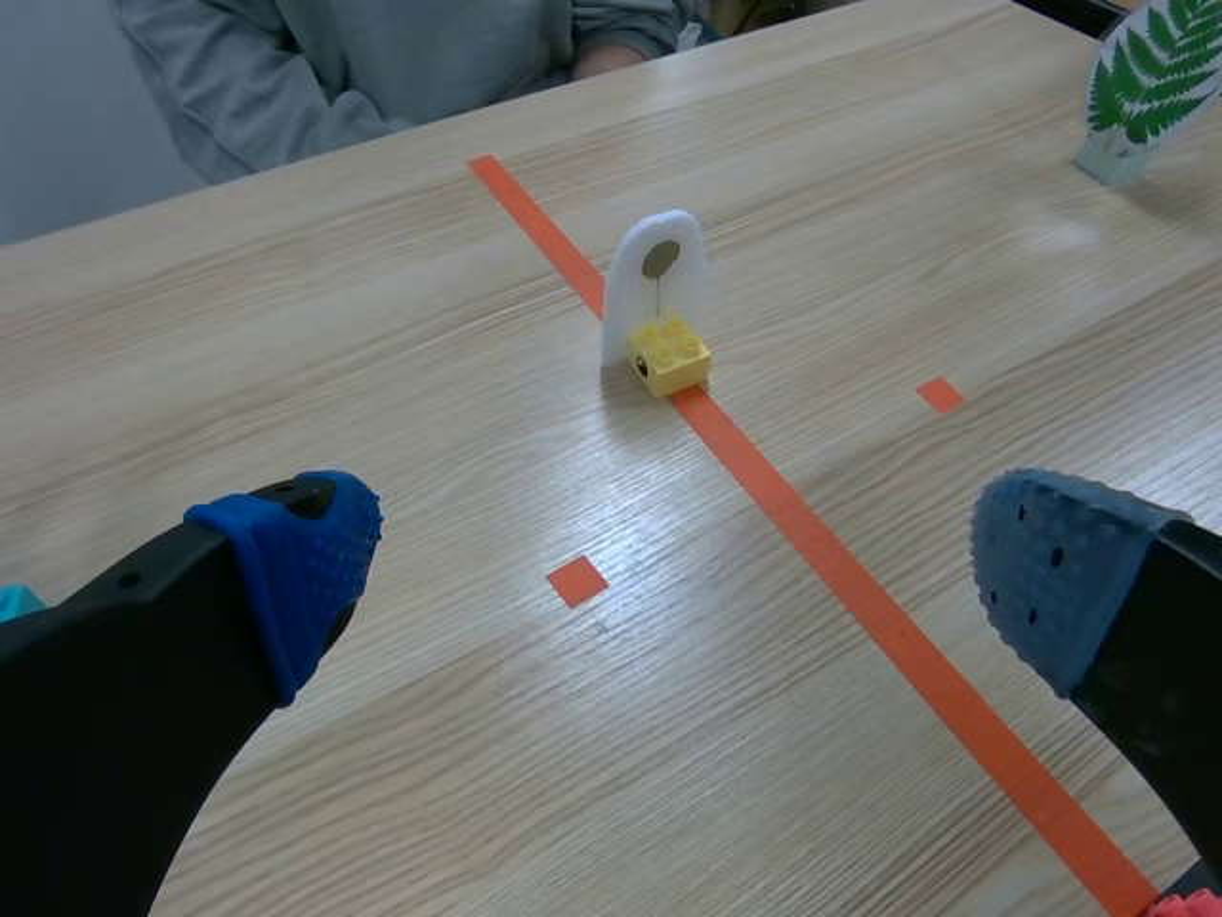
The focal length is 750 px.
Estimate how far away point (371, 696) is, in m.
0.296
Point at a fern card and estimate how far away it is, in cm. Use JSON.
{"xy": [1156, 81], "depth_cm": 47.2}
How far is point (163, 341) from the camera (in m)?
0.417
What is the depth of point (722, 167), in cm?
52.1
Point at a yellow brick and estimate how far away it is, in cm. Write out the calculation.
Position in the image: (669, 354)
Opposite edges: (635, 368), (701, 344)
Apparent span = √((701 − 635)² + (368 − 344)²) = 70 px
Physical span ≈ 3.6 cm
Depth = focal length × physical span / apparent span = 750 × 3.6 / 70 = 38.6 cm
